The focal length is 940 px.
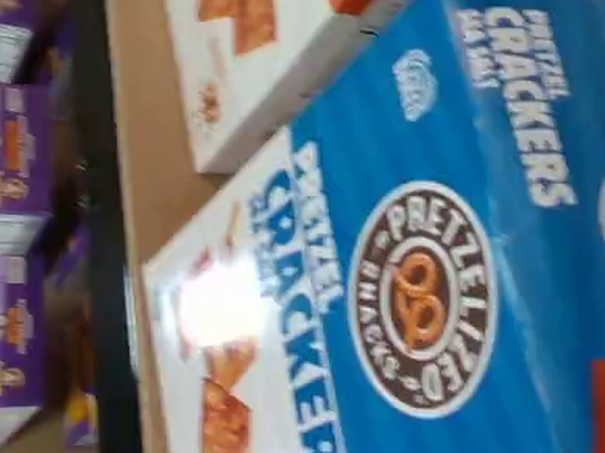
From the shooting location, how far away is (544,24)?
23.2 centimetres

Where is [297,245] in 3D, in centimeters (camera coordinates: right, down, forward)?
(-0.2, 0.6, 27.8)

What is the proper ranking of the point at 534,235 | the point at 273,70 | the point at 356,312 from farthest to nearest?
the point at 273,70
the point at 356,312
the point at 534,235

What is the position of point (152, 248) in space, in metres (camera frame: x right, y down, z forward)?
(-0.064, 0.009, 0.401)

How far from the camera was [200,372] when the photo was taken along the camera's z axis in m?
0.337

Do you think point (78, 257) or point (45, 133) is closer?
point (45, 133)

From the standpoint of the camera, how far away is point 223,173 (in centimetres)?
43.3

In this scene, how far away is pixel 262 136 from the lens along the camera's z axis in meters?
0.397

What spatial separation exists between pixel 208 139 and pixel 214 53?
0.037 metres

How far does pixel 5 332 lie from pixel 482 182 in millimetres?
684

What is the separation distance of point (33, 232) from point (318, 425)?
69.7cm

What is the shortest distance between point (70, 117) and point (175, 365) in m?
0.849

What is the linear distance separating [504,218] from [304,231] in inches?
3.16

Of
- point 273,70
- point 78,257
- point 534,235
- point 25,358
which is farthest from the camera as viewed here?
point 78,257

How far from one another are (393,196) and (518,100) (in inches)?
1.59

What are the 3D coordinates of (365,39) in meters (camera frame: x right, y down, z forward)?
(0.023, -0.068, 0.338)

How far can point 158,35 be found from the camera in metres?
0.450

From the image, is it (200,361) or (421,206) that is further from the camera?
(200,361)

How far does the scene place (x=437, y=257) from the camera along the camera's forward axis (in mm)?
223

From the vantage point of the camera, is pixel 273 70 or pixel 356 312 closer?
pixel 356 312

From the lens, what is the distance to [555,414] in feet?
0.618

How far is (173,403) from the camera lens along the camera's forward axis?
0.360m

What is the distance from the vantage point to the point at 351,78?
0.852ft
